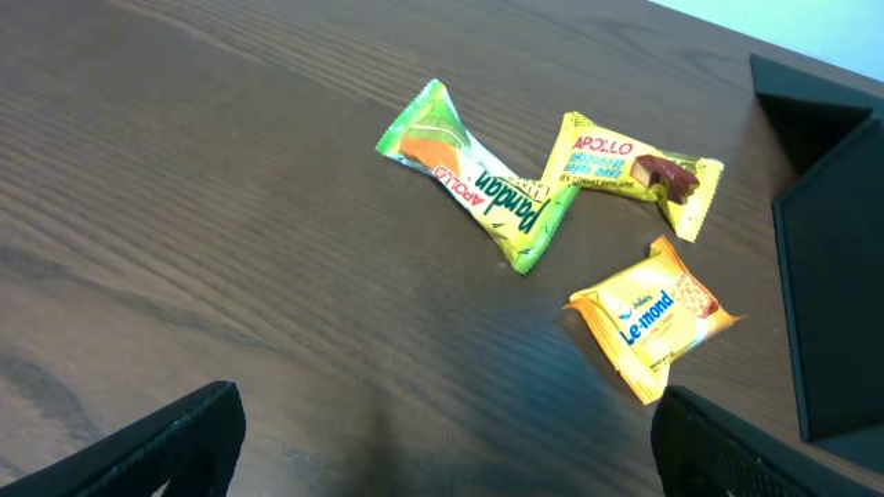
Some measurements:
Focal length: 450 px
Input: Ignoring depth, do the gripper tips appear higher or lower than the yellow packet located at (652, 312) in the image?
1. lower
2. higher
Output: 1. lower
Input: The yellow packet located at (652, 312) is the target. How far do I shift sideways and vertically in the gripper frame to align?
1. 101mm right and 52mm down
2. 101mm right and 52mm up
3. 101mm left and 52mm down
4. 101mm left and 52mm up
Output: 1. 101mm right and 52mm down
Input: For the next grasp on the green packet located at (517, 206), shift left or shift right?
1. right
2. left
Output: 1. right
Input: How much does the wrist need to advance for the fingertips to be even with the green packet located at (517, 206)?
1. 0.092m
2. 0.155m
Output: 2. 0.155m
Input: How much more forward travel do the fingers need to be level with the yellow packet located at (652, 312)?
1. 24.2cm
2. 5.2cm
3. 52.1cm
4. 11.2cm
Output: 4. 11.2cm
